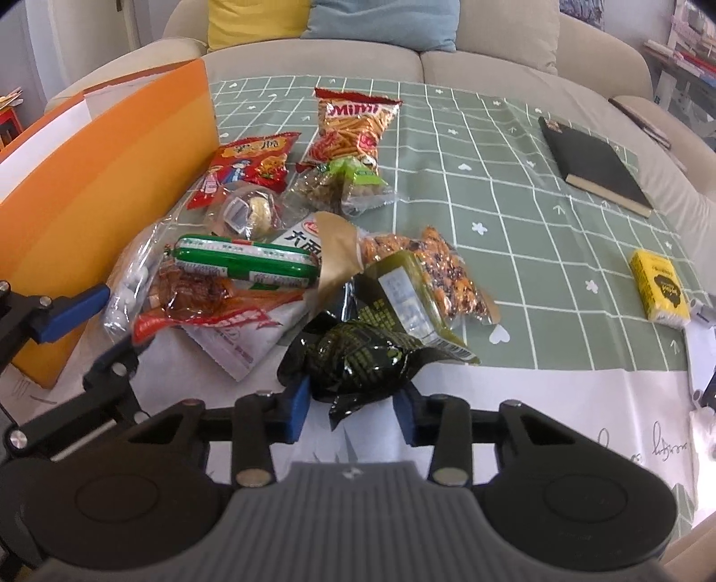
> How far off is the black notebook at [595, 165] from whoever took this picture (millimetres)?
around 341 millimetres
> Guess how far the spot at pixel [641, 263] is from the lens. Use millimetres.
around 224 millimetres
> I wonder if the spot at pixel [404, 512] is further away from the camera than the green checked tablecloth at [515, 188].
no
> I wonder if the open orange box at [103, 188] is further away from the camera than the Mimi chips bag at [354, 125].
no
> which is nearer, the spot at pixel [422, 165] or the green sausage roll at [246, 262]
the green sausage roll at [246, 262]
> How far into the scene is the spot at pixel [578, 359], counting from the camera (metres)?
around 0.185 metres
